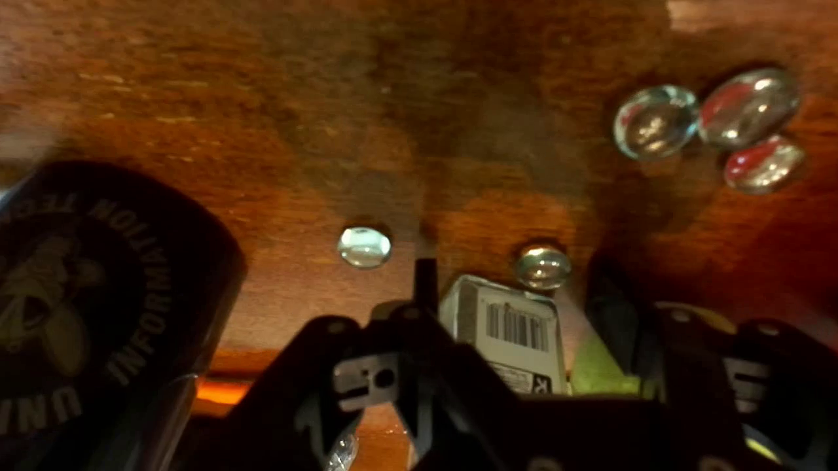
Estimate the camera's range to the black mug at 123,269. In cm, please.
13.4 cm.
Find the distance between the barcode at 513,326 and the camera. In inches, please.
6.3 in.
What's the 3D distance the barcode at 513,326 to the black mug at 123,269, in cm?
11.9 cm.
